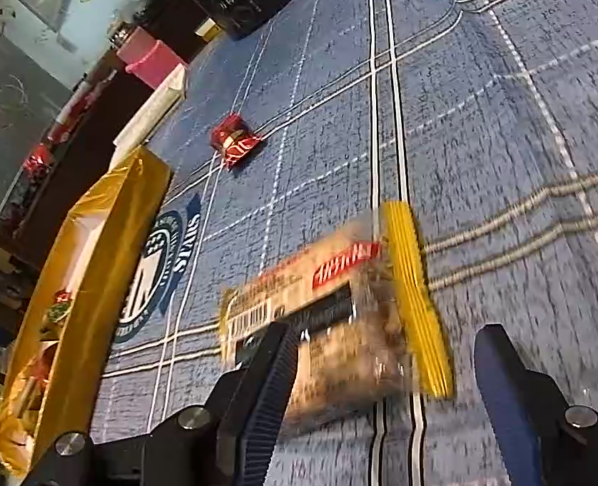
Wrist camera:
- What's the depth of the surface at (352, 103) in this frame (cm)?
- 25 centimetres
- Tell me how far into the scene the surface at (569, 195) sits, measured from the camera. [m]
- 0.13 metres
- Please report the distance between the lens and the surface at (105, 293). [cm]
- 33 centimetres
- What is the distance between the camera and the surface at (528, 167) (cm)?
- 14 centimetres
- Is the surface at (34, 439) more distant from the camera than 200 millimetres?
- yes
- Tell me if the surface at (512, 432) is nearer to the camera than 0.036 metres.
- no
